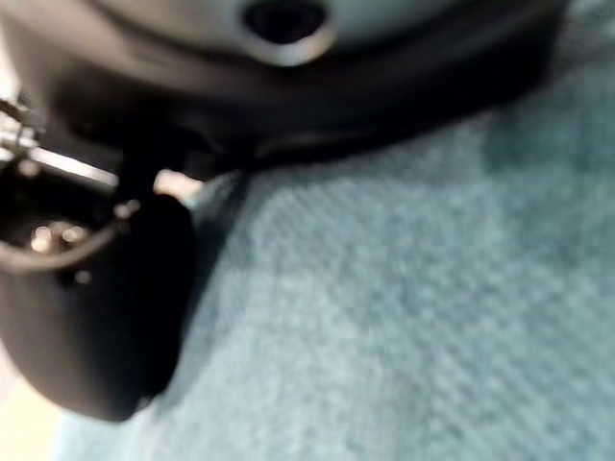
Q: How far from the camera would you say the spot at pixel x=381, y=377 is?
A) 1.2 in
B) 2.0 in
A: B
Q: How far from the camera would you say the spot at pixel x=317, y=194 is?
A) 0.5 in
B) 0.9 in
C) 2.7 in
D) 1.6 in
A: C
Q: How far from the camera would you say the spot at pixel x=481, y=171 is?
A) 4.3 in
B) 2.1 in
A: B
Q: How far from the camera would you say the spot at pixel x=364, y=402 is?
A) 2.0 in
B) 3.1 in
A: A
